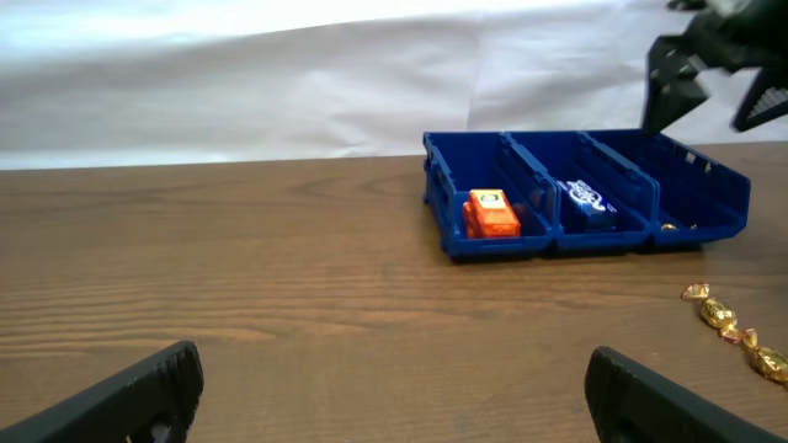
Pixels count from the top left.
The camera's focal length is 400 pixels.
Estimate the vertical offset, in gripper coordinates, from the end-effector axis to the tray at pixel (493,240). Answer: 108 mm down
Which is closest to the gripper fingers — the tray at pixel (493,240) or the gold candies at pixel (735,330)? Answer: The tray
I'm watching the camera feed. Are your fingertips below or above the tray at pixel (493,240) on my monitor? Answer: Below
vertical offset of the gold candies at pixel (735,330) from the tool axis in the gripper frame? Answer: 145 mm down
